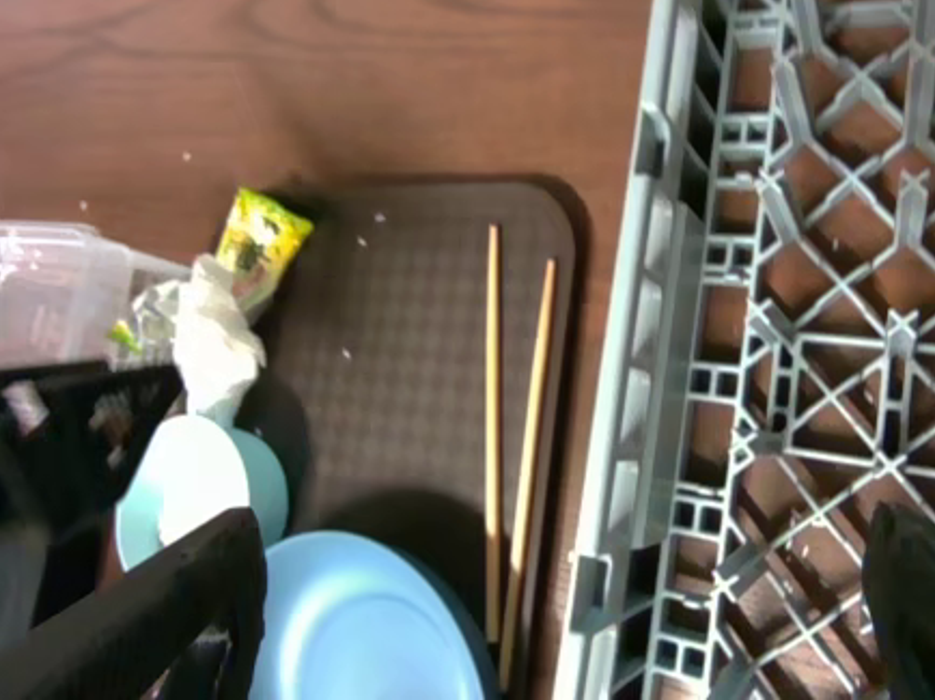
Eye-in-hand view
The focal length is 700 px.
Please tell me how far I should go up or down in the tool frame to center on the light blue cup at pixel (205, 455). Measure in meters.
Down 0.207 meters.

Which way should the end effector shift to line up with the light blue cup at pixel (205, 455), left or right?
Left.

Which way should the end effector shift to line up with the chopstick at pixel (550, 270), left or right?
Left.

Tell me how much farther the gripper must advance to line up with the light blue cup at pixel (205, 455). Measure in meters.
0.304 meters.

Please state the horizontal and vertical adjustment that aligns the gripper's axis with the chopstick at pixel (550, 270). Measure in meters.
Left 0.013 meters, then down 0.076 meters.

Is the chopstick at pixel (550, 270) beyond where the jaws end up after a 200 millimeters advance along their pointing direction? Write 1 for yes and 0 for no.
1

